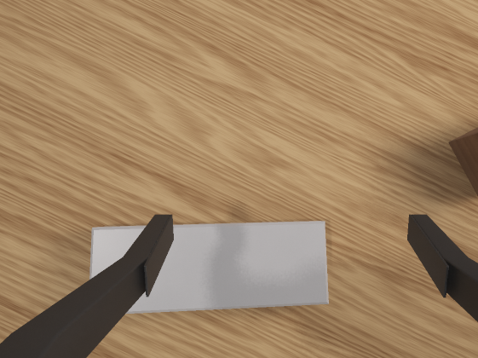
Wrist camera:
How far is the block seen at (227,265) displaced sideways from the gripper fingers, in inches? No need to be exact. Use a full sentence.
With respect to the gripper tips, the lateral displacement of the block seen at (227,265) is 1 inch to the left.
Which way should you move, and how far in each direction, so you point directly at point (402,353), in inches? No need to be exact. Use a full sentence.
The sideways and vertical offset from the gripper's axis to point (402,353) is 3 inches to the right and 4 inches down.
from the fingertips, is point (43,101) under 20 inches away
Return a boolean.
true
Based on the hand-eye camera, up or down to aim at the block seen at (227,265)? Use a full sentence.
Per the wrist feed, pointing the jaws at the block seen at (227,265) needs a move down.
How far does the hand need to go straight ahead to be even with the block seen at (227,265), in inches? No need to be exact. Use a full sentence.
Measured along the approach axis, the fingertips are short of the block seen at (227,265) by 2 inches.
